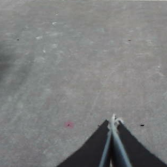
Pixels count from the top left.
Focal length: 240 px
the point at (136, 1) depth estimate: 69 cm
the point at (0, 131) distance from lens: 29 cm
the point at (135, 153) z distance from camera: 9 cm
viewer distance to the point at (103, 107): 32 cm
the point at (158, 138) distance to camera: 27 cm
